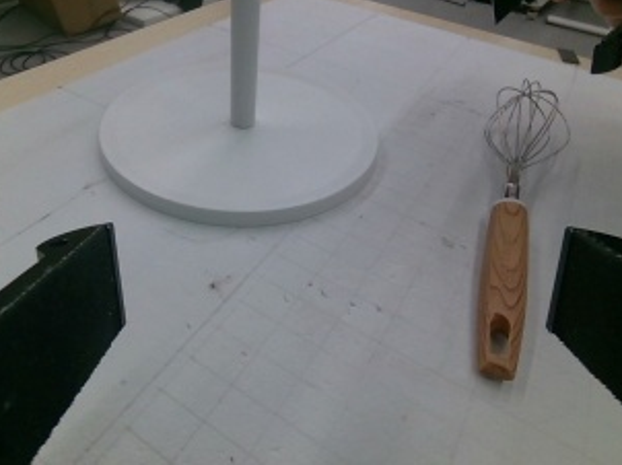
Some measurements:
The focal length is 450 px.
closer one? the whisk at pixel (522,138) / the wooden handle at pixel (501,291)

wooden handle

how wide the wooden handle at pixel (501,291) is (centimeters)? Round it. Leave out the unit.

2

